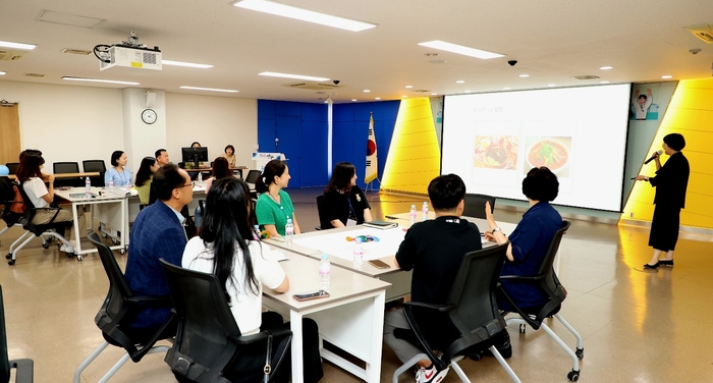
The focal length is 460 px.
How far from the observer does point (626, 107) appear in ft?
27.6

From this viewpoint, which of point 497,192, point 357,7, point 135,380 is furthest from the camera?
point 497,192

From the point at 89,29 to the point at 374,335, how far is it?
163 inches

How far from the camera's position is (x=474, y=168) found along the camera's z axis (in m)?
10.9

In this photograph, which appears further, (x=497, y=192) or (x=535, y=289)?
(x=497, y=192)

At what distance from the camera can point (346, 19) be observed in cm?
415

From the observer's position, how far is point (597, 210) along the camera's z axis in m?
9.04

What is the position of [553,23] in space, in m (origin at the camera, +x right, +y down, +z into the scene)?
(1.78, -1.52, 4.20)

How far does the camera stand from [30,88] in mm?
9633

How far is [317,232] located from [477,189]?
305 inches

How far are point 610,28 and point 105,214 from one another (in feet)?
21.7

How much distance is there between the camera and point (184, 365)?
2027 millimetres

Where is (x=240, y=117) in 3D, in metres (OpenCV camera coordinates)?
(-3.18, -2.03, 12.75)

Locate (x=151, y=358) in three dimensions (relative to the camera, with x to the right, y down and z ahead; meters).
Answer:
(-1.41, 1.14, 3.18)

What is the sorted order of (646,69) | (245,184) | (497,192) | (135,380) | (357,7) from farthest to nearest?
(497,192) > (646,69) > (357,7) > (135,380) > (245,184)

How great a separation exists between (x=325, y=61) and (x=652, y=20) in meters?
3.86

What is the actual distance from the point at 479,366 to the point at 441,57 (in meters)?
4.07

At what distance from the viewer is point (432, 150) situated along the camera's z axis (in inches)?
476

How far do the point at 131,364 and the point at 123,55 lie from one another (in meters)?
2.89

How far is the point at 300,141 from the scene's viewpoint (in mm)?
14141

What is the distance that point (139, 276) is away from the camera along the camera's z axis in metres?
2.41

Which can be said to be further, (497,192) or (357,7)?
(497,192)

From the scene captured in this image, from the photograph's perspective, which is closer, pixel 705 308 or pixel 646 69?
pixel 705 308
